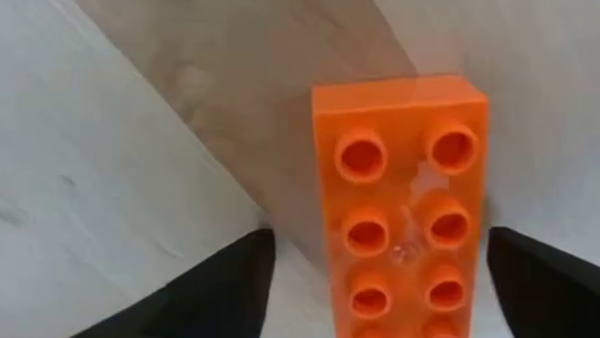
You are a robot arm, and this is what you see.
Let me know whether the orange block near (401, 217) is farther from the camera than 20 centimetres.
No.

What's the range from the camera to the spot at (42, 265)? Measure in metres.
Roughly 0.111 metres.

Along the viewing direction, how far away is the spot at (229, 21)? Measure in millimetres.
Roughly 85 millimetres.

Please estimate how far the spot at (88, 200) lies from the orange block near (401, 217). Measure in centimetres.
Roughly 7.2 centimetres.

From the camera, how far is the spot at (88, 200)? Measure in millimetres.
Roughly 103 millimetres.

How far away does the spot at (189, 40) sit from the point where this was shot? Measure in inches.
Roughly 3.4 inches.

